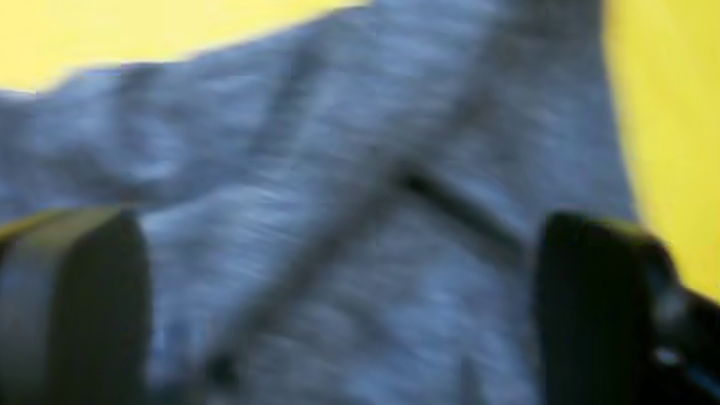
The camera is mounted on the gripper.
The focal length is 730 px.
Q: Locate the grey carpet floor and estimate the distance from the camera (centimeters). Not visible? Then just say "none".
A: none
Q: Please determine how far apart the surface at (245,263) and the T-shirt at pixel (348,259) are. Not visible? Then just say "none".
A: ~3.6 centimeters
